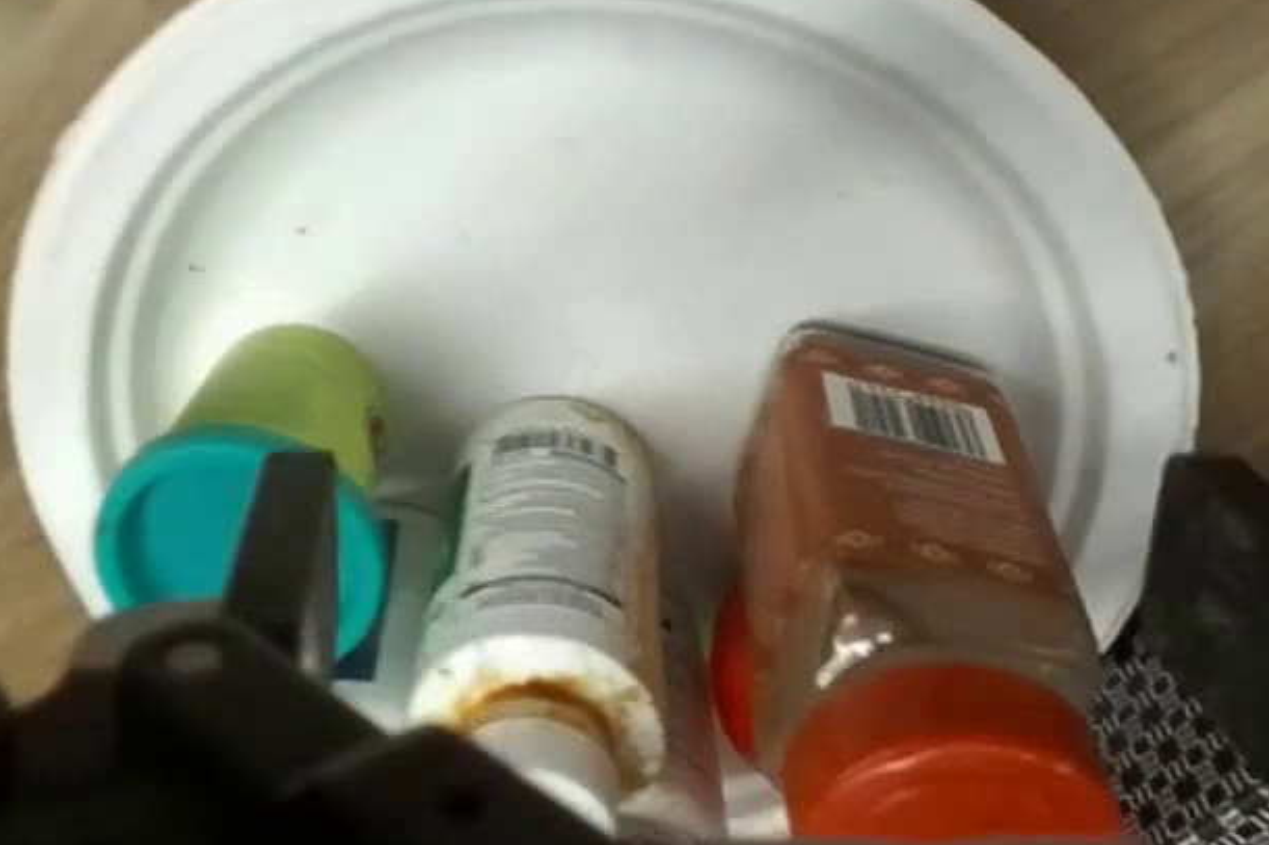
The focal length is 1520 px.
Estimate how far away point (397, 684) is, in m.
0.273
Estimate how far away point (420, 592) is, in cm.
28.7
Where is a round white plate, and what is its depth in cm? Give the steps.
Pixel: (580, 127)
Opposite edges: (24, 238), (1180, 271)
Size in the image = √((1180 - 24)² + (271 - 238)²) = 1156 px
Real size ≈ 20.1 cm
Distance = focal length × real size / size in the image = 1520 × 20.1 / 1156 = 26.4 cm
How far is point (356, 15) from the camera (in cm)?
25.0
